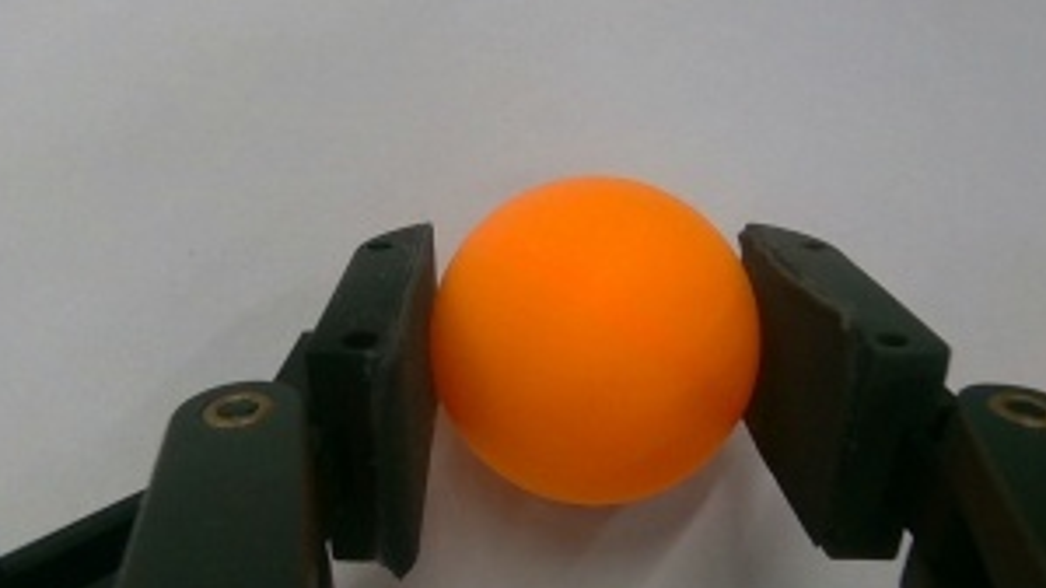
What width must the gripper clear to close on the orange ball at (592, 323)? 0.038 m.
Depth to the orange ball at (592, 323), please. 0.081 m.
